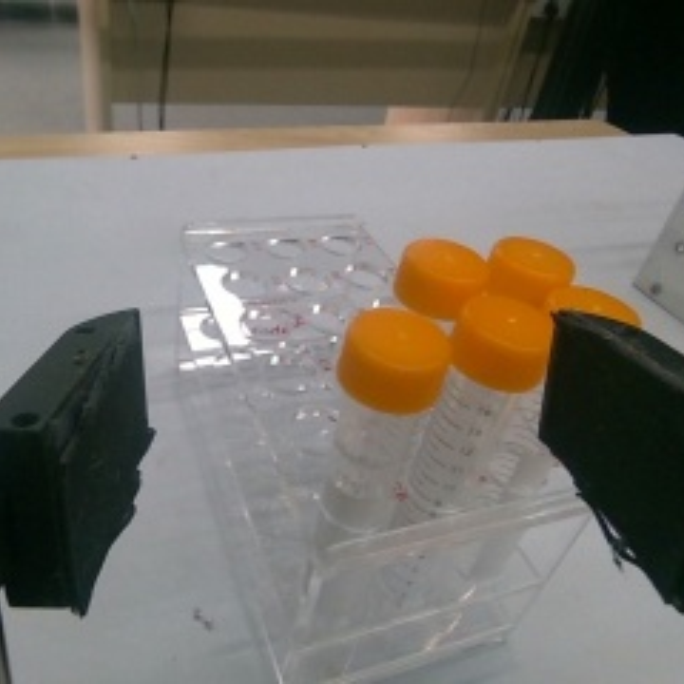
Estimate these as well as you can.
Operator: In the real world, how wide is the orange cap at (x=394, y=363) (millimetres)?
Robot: 19 mm
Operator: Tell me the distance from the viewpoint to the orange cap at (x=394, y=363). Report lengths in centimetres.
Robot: 11.4 cm
